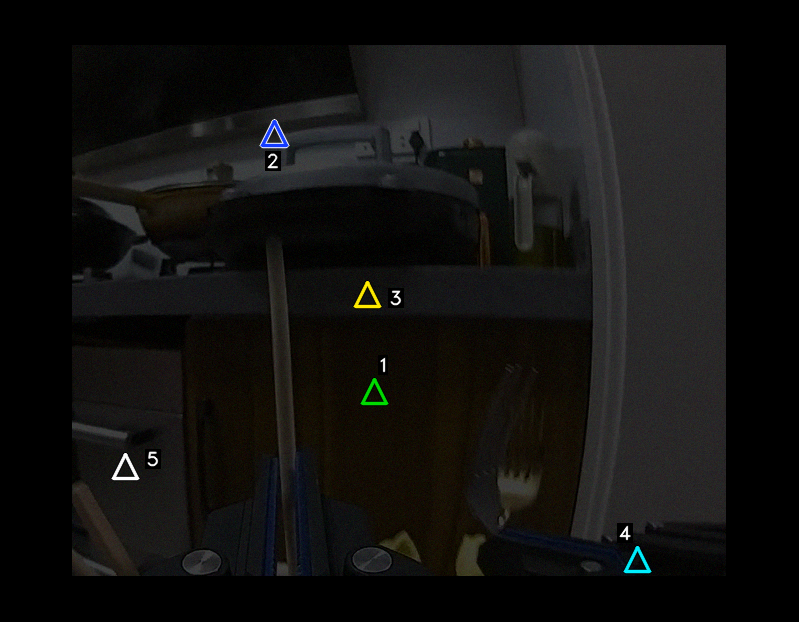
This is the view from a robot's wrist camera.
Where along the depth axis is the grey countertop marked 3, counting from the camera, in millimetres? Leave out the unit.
449
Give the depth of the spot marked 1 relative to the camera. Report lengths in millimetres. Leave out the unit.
473
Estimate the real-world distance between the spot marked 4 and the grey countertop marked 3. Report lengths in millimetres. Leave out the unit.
342
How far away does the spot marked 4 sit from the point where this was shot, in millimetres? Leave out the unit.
144
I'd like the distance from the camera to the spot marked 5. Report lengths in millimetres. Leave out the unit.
532
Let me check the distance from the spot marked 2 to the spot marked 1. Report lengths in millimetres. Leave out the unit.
843
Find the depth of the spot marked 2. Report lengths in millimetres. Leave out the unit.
1089
